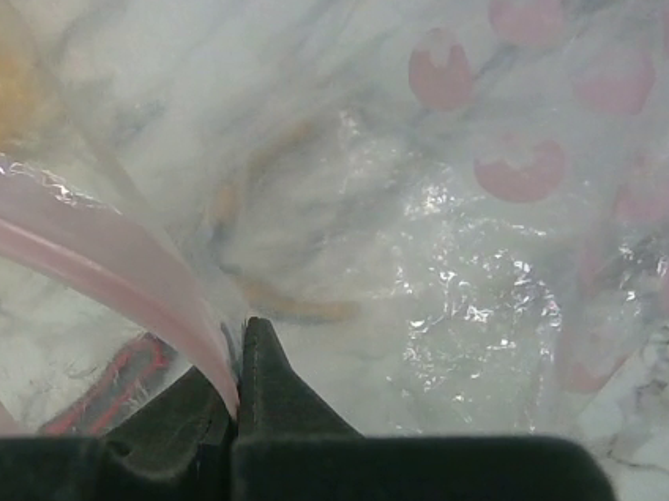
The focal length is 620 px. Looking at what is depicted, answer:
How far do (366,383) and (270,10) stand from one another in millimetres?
225

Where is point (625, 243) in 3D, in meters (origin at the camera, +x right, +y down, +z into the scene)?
(0.131, -0.003, 0.294)

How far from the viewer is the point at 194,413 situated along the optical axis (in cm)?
8.9

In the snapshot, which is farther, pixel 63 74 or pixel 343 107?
pixel 63 74

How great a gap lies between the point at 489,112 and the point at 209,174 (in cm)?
16.9

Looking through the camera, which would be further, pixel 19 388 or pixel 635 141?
pixel 19 388

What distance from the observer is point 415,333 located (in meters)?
0.328

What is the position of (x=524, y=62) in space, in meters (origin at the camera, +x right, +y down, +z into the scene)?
(0.092, -0.092, 0.313)

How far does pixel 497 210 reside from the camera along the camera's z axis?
315 mm

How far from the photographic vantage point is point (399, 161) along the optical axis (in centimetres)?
33.5

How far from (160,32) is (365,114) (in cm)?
16.0

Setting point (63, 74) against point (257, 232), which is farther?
point (63, 74)

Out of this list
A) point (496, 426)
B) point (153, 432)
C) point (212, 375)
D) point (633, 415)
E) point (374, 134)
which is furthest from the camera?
point (374, 134)

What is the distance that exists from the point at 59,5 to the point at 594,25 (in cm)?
36.0

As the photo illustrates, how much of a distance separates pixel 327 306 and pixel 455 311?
7.0 centimetres

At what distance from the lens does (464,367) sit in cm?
31.8

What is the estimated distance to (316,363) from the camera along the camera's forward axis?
349mm

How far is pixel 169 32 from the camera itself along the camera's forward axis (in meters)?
0.398

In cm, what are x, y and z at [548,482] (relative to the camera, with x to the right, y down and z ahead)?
(1.1, 1.2, 3.3)

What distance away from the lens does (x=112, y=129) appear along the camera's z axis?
41.3cm

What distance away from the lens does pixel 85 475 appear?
3.5 cm

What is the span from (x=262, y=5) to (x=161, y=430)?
1.111 feet

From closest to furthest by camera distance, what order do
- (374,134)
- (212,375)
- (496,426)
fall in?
(212,375) → (496,426) → (374,134)
